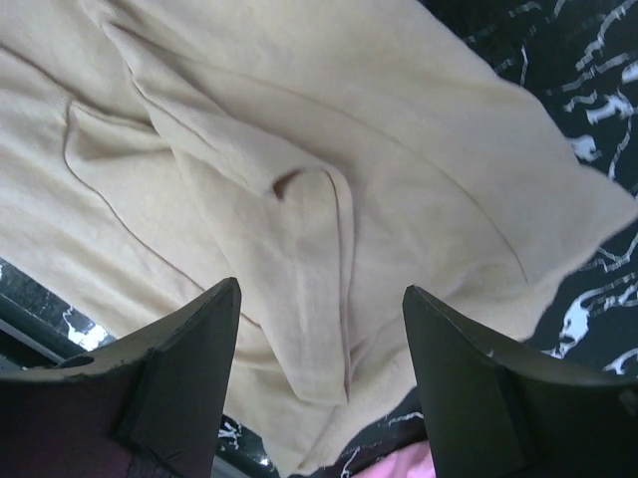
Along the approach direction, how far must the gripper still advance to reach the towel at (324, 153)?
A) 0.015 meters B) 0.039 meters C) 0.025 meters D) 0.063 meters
D
